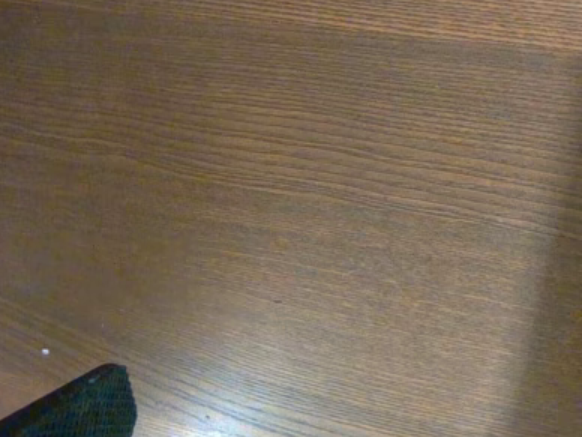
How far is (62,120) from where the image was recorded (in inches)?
14.92

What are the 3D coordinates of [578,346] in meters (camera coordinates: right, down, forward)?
(0.166, 0.074, 0.259)

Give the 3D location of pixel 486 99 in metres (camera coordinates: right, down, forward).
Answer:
(0.113, -0.069, 0.268)

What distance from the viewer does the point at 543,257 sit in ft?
0.862

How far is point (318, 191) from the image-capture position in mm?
311

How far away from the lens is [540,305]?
26.6 centimetres

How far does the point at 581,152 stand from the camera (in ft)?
0.822

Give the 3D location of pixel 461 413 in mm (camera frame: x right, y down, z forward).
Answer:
(105, 121, 288)

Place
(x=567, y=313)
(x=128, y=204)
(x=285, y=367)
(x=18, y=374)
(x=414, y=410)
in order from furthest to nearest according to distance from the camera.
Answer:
(x=18, y=374) > (x=128, y=204) > (x=285, y=367) > (x=414, y=410) > (x=567, y=313)

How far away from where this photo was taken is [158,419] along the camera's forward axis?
14.61 inches

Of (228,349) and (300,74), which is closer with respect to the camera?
(300,74)

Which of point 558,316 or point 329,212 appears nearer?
point 558,316

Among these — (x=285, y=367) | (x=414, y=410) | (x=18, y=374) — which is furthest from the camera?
(x=18, y=374)

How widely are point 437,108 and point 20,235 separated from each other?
0.324 meters

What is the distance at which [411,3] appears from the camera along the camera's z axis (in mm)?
279

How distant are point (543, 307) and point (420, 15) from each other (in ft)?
0.610

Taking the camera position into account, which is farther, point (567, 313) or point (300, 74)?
point (300, 74)

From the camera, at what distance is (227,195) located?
0.335 m

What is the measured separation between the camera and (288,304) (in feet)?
1.065

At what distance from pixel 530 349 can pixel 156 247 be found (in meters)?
0.256

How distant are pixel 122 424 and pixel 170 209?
0.862 feet

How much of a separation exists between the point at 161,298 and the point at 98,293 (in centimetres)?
5.3

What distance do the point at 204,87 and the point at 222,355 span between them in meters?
0.181
